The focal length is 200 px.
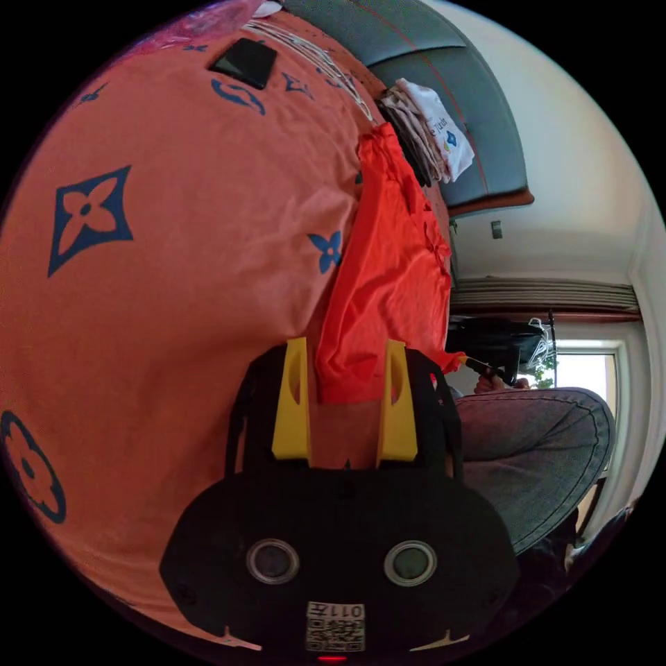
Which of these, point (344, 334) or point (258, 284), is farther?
point (344, 334)

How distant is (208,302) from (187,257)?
3.0cm

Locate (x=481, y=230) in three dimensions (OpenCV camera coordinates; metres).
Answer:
(1.185, -0.879, 1.172)

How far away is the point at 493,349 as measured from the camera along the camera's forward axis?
1.050 meters

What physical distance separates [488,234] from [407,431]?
6.199ft

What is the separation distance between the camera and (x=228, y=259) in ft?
0.354

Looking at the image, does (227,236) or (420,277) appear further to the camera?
(420,277)

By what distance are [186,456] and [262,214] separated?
6.71 inches

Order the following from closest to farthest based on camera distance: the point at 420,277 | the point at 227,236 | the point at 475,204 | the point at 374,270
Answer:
1. the point at 227,236
2. the point at 374,270
3. the point at 420,277
4. the point at 475,204

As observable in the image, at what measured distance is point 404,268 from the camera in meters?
0.299

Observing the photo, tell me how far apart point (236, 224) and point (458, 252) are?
1.920m

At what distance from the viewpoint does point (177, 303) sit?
87mm

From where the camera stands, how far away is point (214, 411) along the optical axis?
10.1 cm

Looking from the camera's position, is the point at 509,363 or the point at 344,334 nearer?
the point at 344,334

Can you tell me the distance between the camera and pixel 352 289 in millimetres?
182

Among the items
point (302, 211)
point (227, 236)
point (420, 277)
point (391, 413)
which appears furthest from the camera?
point (420, 277)

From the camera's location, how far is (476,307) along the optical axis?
4.944ft

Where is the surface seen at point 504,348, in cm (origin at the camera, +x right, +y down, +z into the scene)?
(110.9, 6.1, 99.0)

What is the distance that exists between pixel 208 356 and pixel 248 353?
0.026 meters

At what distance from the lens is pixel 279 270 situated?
0.137 metres

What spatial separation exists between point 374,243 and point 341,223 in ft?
0.226

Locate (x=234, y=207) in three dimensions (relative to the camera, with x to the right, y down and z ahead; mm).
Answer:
(-68, -90, 105)

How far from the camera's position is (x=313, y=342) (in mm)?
166
